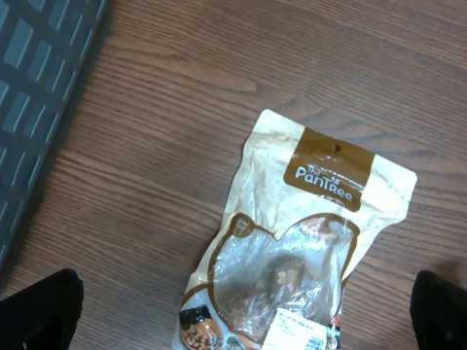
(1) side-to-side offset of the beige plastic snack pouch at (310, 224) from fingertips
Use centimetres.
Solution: Right by 5.9 centimetres.
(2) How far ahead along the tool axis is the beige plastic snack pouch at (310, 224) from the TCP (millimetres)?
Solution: About 157 millimetres.
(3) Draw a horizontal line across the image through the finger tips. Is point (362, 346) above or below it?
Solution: Below.
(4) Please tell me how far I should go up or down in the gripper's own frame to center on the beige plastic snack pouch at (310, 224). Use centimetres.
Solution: Down by 8.6 centimetres.
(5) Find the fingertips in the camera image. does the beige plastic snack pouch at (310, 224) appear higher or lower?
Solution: Higher.
